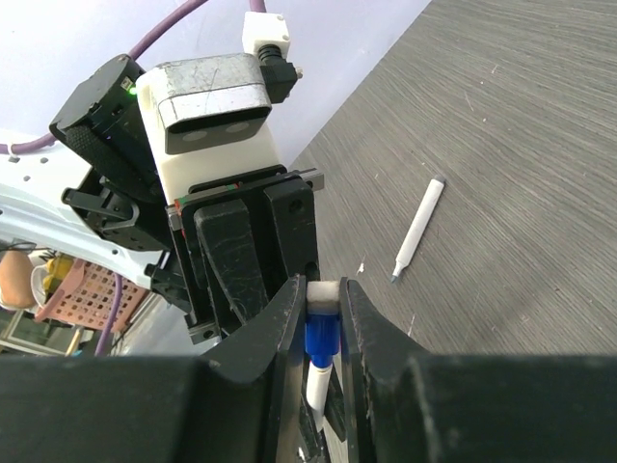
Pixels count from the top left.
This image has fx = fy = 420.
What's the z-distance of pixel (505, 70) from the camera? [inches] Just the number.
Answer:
16
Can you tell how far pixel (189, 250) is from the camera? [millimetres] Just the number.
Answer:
199
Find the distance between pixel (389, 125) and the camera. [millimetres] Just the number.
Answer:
522
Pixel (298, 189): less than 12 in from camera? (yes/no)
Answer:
Yes
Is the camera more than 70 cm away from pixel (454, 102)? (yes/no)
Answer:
No
